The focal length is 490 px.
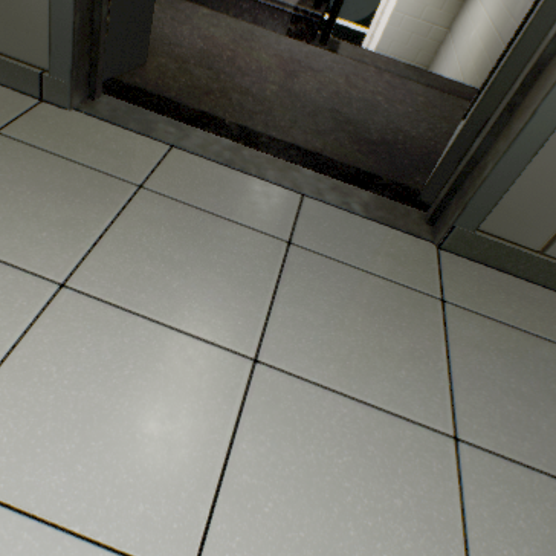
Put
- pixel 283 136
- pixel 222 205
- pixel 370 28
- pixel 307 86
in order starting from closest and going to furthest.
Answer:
pixel 222 205
pixel 283 136
pixel 307 86
pixel 370 28

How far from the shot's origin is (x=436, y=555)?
974mm

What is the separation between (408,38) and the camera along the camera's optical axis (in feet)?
23.4

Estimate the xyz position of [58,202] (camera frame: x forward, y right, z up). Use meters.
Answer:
(1.33, -0.63, 0.22)

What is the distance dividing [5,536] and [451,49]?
695cm

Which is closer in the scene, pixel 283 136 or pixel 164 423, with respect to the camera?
pixel 164 423

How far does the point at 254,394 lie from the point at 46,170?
36.9 inches

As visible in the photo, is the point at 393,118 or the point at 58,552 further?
the point at 393,118

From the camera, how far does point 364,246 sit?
1.67 meters

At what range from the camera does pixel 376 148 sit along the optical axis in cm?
226

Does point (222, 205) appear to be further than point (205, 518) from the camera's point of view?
Yes

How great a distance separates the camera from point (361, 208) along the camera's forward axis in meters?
1.84

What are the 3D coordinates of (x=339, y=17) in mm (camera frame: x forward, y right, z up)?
(7230, 798, 3652)

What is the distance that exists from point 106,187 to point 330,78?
5.61 feet

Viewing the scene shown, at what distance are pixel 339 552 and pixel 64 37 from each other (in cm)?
165

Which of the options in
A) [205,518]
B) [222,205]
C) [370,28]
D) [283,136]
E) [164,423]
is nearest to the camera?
[205,518]

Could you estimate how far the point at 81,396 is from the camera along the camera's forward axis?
94cm

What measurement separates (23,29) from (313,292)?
1298 millimetres

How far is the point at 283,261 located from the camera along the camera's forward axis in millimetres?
1472

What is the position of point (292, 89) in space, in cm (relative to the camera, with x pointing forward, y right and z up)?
(248, 5, 92)

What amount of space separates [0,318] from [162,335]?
362 mm

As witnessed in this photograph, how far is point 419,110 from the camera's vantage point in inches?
110

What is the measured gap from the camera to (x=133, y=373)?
1.02m
